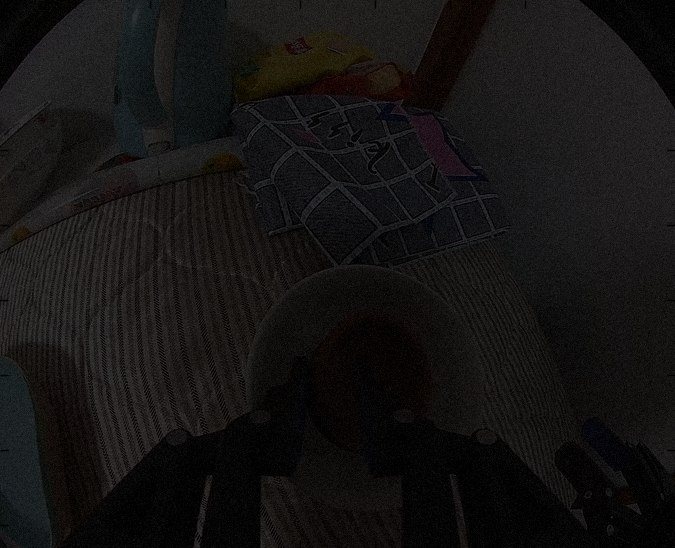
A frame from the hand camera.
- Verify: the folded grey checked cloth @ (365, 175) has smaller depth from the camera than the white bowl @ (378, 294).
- no
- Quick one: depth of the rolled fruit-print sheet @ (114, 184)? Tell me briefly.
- Looks like 174 millimetres.
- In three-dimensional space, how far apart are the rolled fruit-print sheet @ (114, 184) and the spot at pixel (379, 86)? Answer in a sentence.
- I get 285 millimetres.
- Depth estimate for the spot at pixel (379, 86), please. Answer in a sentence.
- I'd say 244 millimetres.
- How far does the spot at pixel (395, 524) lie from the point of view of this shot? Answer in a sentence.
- Its depth is about 116 millimetres.
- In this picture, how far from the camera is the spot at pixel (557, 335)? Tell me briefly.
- 315 millimetres.
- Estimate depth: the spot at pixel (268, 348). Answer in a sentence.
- I'd say 112 millimetres.
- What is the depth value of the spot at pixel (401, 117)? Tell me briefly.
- Somewhere near 238 millimetres.
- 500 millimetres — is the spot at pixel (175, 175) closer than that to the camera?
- yes
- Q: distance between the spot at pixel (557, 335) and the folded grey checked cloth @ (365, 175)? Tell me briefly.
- About 381 millimetres, straight-line.
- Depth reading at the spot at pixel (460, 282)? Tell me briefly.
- Roughly 244 millimetres from the viewpoint.
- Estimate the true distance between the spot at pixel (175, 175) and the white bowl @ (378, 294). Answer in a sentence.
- I get 207 millimetres.
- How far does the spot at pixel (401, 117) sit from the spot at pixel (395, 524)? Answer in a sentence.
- The distance is about 344 millimetres.
